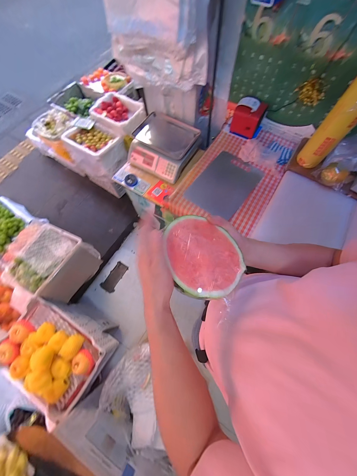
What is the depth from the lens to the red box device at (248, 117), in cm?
88.0
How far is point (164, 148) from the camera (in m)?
0.999
